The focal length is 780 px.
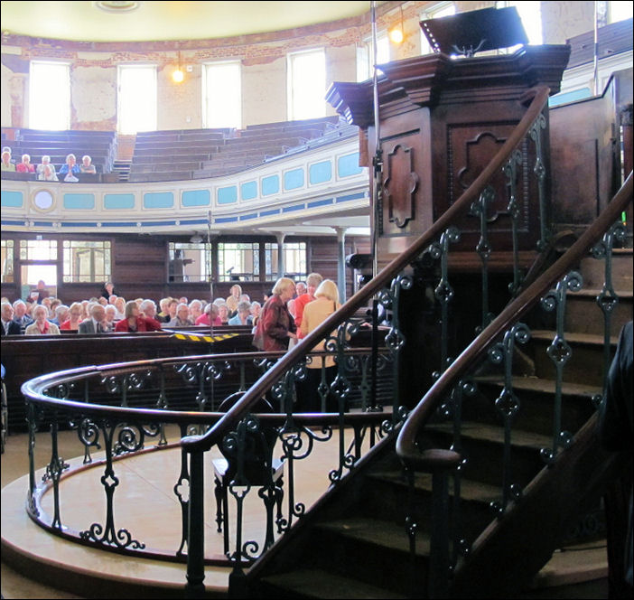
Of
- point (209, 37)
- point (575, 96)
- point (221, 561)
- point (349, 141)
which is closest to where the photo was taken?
point (209, 37)

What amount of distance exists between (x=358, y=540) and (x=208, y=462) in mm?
2170

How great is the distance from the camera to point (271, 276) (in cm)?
1574

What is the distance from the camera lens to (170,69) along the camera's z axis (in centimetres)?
365

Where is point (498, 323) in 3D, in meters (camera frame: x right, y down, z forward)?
(0.57, 0.08, 2.45)

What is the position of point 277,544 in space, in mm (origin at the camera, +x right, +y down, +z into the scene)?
(-140, 873, 2781)

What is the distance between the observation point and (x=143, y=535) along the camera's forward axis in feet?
11.1

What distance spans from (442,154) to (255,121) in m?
4.61

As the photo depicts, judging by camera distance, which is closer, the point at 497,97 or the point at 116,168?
the point at 497,97

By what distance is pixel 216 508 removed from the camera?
12.5ft

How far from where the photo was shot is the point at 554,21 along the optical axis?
162 cm

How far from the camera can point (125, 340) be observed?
7031 millimetres

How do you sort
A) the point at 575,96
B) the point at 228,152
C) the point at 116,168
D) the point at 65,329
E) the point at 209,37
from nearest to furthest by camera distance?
the point at 209,37
the point at 575,96
the point at 65,329
the point at 228,152
the point at 116,168

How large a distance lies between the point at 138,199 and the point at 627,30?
1174 cm

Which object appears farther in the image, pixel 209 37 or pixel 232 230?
pixel 232 230

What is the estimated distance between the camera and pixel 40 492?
3.98 meters

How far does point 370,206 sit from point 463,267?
75 cm

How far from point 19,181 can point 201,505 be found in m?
12.5

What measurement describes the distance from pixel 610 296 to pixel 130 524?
7.57 ft

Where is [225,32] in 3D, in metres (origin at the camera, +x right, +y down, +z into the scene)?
(-0.15, -0.45, 1.30)

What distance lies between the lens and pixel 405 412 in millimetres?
3016

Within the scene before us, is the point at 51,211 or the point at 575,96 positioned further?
the point at 51,211

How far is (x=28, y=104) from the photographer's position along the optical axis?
2791 mm
